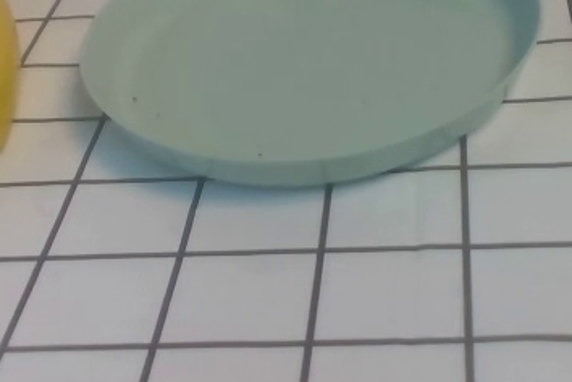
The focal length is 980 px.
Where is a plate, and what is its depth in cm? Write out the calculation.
Position in the image: (327, 47)
Opposite edges: (82, 79), (539, 21)
Size in pixels = √((539 − 82)² + (79 − 21)²) = 461 px
Actual size ≈ 18.5 cm
Depth = focal length × actual size ÷ size in pixels = 980 × 18.5 ÷ 461 = 39.3 cm
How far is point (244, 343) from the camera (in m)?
0.30
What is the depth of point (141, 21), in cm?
43.3
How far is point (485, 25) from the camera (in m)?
0.42
